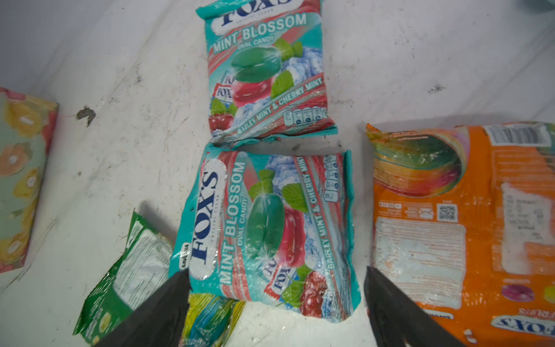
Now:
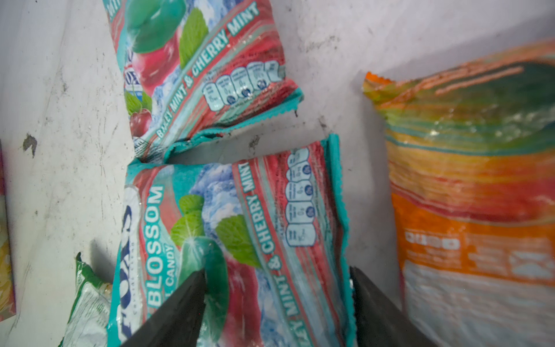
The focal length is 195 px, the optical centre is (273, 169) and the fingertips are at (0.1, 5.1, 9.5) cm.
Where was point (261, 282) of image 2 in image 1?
[306, 220]
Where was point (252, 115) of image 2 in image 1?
[306, 132]
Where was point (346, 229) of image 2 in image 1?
[352, 197]
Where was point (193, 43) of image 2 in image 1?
[282, 87]
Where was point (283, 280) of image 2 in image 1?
[320, 217]
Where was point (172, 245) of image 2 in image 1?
[247, 198]
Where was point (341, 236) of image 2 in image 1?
[348, 202]
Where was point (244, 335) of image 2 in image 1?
[294, 249]
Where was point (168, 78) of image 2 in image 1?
[259, 101]
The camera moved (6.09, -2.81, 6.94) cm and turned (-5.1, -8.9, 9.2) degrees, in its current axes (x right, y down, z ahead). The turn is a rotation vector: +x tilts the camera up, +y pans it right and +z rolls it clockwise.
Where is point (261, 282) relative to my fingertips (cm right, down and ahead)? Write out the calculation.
Match in image 1: (306, 220)
Lens distortion: small
Without the rotation = (306, 220) rotated by (5.1, 8.9, -9.2) degrees = (344, 195)
Disparity in y = 195 − 282 = -87 px
Pixels from centre = 195 − 169 = 26 px
Depth = (focal length × move down − pixels from centre × move ahead) / disparity = (195 × (-2.81) − 26 × 6.94) / (-87) = (-547.95 − 180.44) / (-87) = -728.39 / (-87) = 8.4 cm
Right of the camera ≈ -0.5 cm
Down from the camera ≈ 4.5 cm
Offset = (right, down, depth) − fingertips = (-0.5, 4.5, 8.4) − (0.1, 5.1, 9.5) = (-0.6, -0.6, -1.1) cm
Between the fingers? yes
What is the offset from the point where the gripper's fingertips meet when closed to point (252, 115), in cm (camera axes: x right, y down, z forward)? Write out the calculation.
Match in image 1: (306, 132)
Lens distortion: small
Without the rotation = (306, 132) rotated by (5.1, 8.9, -9.2) degrees = (331, 104)
Disparity in x = 331 − 252 = 79 px
Pixels from centre = 331 − 273 = 58 px
Depth = (focal length × move right − pixels from centre × move ahead) / disparity = (195 × 6.09 − 58 × 6.94) / 79 = (1187.55 − 402.52) / 79 = 785.03 / 79 = 9.9 cm
Right of the camera ≈ -1.1 cm
Down from the camera ≈ -2.6 cm
Offset = (right, down, depth) − fingertips = (-1.1, -2.6, 9.9) − (0.1, 5.1, 9.5) = (-1.2, -7.7, 0.4) cm
Between the fingers? no
